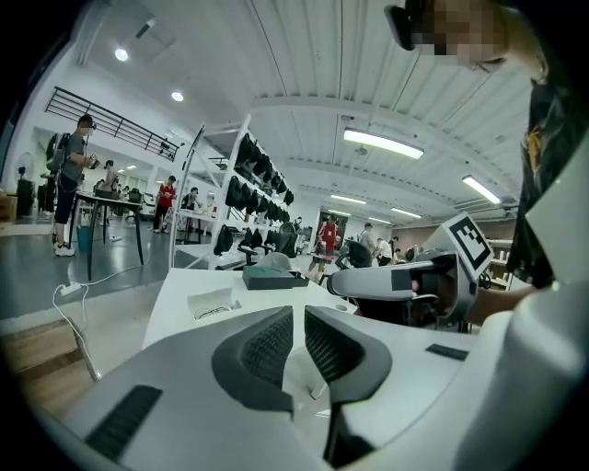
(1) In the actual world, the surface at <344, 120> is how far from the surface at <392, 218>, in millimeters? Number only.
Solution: 3872
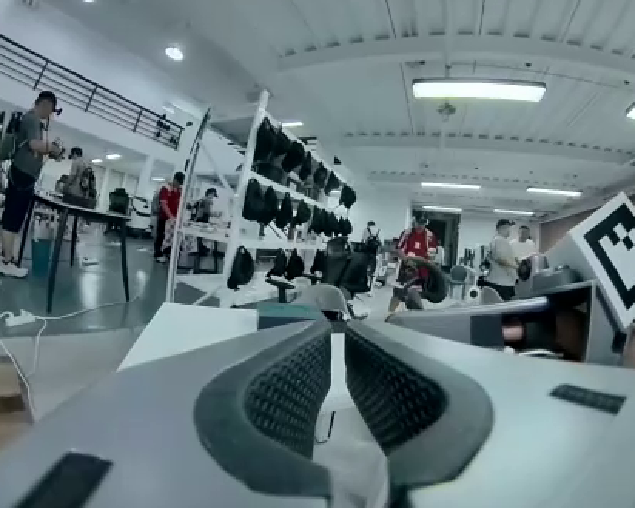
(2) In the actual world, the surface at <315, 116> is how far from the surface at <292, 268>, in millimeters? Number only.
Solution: 2240
